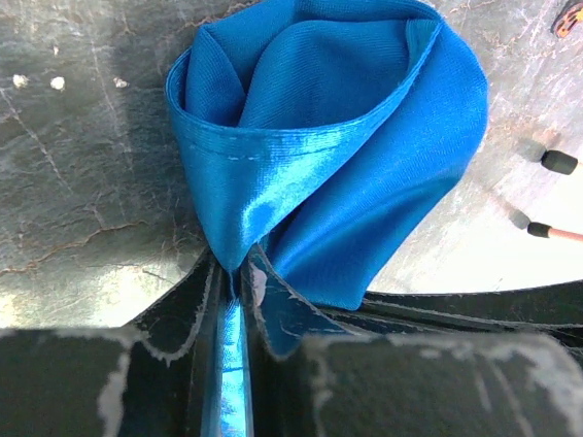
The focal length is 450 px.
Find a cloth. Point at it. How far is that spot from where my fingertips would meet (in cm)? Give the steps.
Where the fingertips would meet: pixel (230, 247), depth ≈ 14.9 cm
Cloth: pixel (328, 86), depth ≈ 11.8 cm
Ahead = object depth - fingertip depth = 11.8 - 14.9 = -3.1 cm
Right of the fingertips ≈ 2.6 cm
Down from the fingertips ≈ -4.6 cm
Straight-line distance = √(ahead² + right² + down²) = √((-3.1)² + 2.6² + (-4.6)²) = 6.1 cm
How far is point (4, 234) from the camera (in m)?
0.097
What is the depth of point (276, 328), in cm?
7.7
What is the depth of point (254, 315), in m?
0.083
